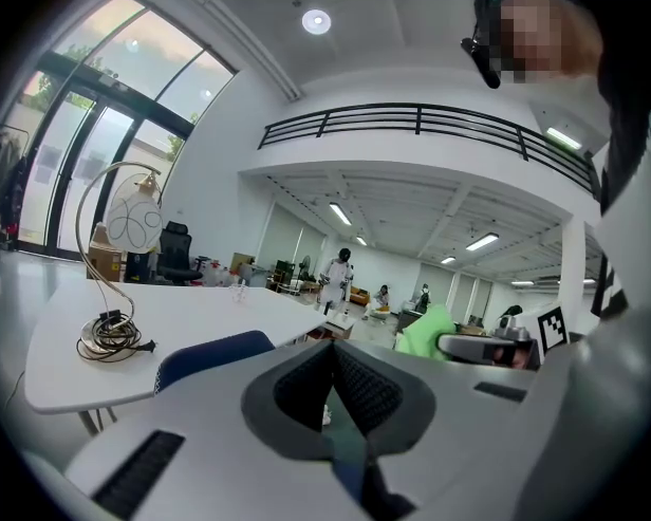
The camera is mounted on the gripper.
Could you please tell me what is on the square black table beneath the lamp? The table is white, not black; cables lie there.
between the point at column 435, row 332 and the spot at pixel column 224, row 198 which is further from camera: spot at pixel column 224, row 198
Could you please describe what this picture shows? A fisheye view of a bright, high-ceilinged indoor space with white tables, a lamp, chairs, tall windows and a curved upper balcony.
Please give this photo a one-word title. Workspace
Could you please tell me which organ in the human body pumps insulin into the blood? The pancreas
